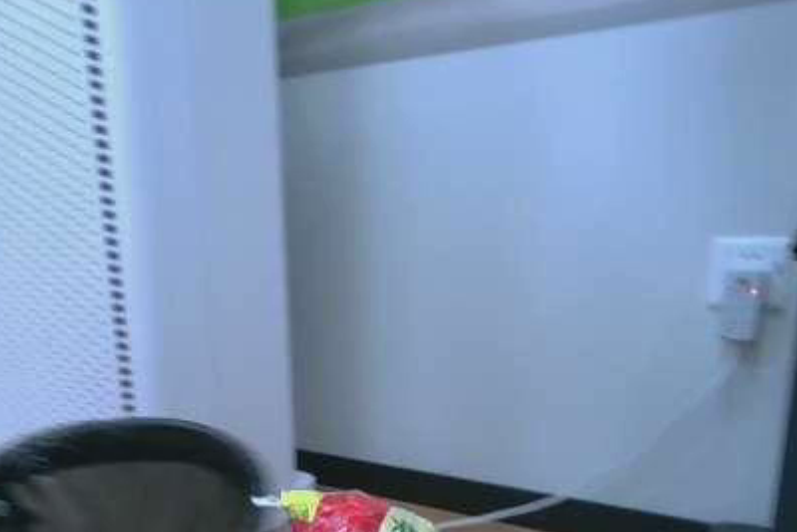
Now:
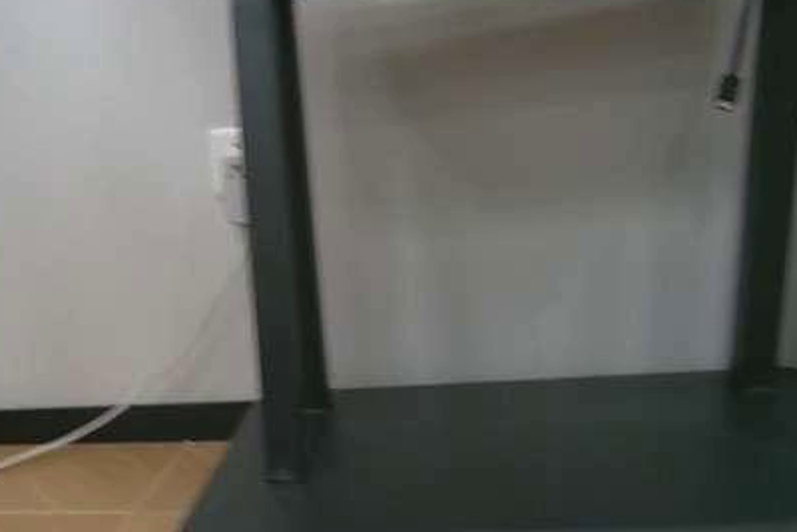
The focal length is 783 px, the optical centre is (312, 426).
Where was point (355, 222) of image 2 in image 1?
out of view
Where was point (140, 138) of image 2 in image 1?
[635, 239]
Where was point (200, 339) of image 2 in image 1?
[653, 447]
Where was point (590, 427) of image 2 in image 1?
out of view
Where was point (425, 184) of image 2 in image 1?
out of view
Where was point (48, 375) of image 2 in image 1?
[482, 450]
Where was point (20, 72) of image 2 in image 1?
[524, 166]
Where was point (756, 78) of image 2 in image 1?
out of view
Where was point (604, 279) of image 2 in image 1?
out of view
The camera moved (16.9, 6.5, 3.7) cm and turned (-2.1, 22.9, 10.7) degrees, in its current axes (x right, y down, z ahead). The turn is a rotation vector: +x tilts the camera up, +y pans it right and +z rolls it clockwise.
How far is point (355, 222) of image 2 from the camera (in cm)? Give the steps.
Match in image 1: out of view, so can't triangulate
Depth ≈ 100.5 cm
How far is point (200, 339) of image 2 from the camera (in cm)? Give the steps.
Match in image 1: (653, 447)
Lens distortion: small
Corrected for the turn = (653, 447) rotated by (2.1, -22.9, -10.7) degrees = (318, 387)
Disparity in x = 318 − 200 = 118 px
Pixels from centre = 318 − 312 = 6 px
Depth = (focal length × move right − pixels from centre × move ahead) ÷ disparity = (783 × 16.9 − 6 × 3.7) ÷ 118 = (13232.7 − 22.2) ÷ 118 = 13210.5 ÷ 118 = 112.0 cm
